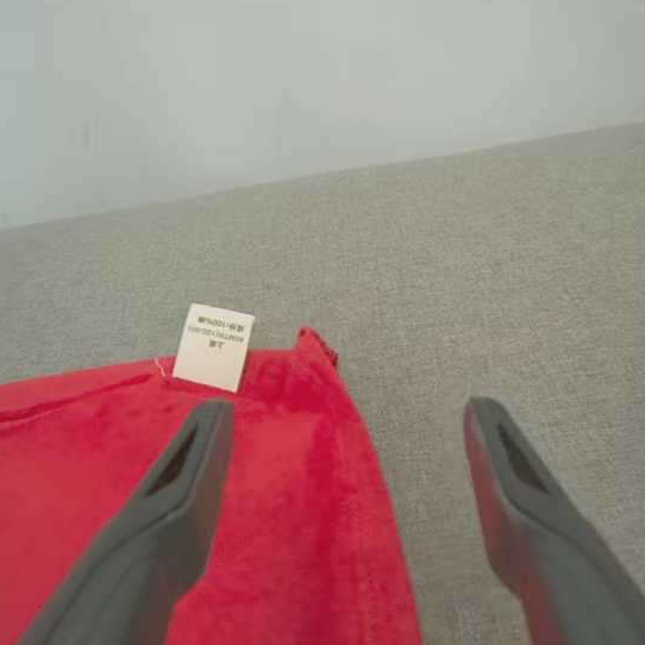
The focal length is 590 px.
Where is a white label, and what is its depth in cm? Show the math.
Location: (217, 330)
Edges: (204, 383), (223, 309)
Size in the image = √((223 - 204)² + (383 - 309)²) = 76 px
Physical size ≈ 2.9 cm
Depth = focal length · physical size / size in the image = 590 · 2.9 / 76 = 22.5 cm
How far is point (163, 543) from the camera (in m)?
0.077
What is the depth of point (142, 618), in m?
0.067
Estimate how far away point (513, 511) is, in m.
0.085
